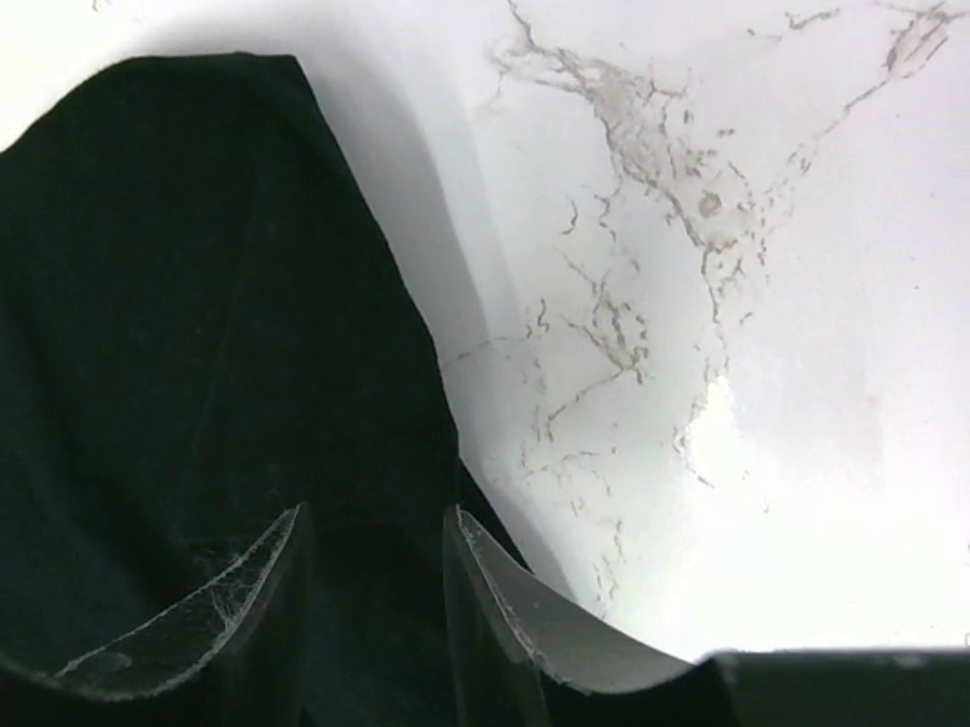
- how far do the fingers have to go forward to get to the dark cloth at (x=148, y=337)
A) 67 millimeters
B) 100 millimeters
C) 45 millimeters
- A)
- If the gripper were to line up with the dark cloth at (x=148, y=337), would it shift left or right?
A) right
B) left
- B)
